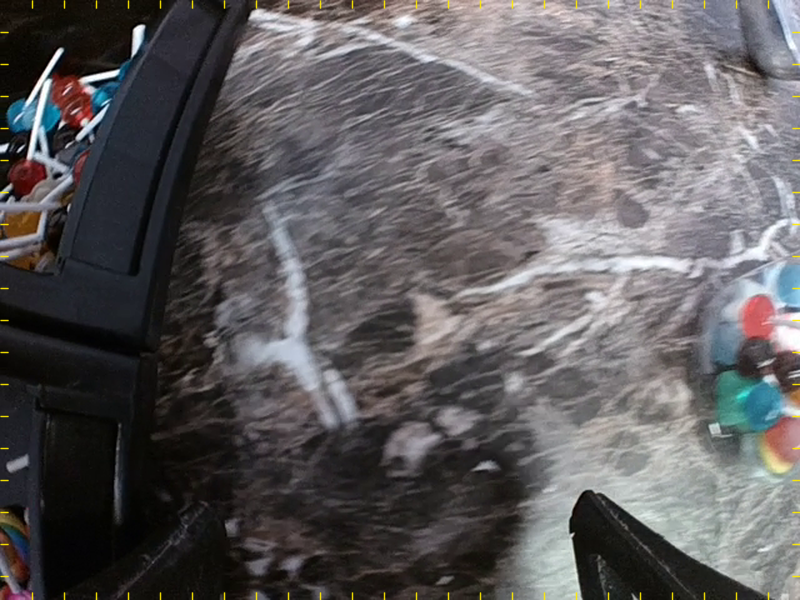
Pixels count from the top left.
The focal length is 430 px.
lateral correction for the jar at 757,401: right
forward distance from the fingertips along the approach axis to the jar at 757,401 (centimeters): 1.3
